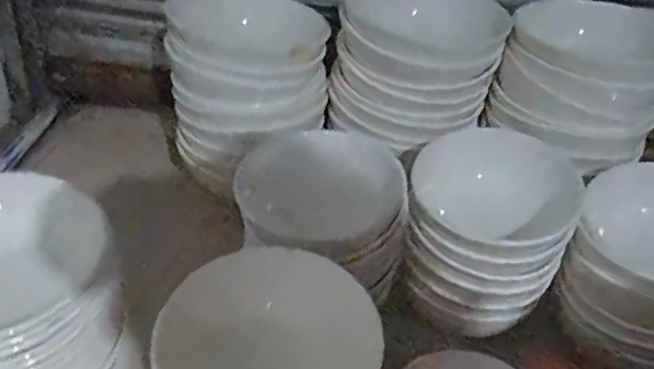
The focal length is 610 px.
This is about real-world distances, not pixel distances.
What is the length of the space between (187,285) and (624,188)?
1.405 feet

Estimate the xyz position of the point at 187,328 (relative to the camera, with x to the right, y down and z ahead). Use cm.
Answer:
(-10.6, 10.9, 46.1)

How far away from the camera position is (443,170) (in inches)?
23.57

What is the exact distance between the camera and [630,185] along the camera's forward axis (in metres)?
0.597

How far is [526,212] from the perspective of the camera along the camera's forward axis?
0.590 m

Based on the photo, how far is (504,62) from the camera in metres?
0.651

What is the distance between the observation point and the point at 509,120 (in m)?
0.651

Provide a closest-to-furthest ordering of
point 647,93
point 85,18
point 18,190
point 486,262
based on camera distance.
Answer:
point 18,190, point 486,262, point 647,93, point 85,18

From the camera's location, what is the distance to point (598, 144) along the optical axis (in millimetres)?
615

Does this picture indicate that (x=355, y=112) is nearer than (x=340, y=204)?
No

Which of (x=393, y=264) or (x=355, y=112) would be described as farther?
(x=355, y=112)

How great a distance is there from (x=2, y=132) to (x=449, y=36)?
0.629 metres

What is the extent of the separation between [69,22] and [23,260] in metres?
0.527

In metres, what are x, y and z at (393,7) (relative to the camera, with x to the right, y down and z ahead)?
(0.081, -0.216, 0.744)

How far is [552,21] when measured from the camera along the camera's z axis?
79.5cm

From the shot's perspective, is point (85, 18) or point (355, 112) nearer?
point (355, 112)

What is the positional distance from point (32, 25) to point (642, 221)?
0.791m

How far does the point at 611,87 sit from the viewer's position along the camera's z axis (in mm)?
579

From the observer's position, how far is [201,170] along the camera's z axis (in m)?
0.704

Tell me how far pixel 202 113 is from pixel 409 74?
0.232m

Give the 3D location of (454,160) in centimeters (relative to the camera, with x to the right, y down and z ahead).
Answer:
(12.5, -2.3, 59.7)

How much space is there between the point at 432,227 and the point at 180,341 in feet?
0.770

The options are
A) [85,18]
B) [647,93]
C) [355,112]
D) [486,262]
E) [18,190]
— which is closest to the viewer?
[18,190]
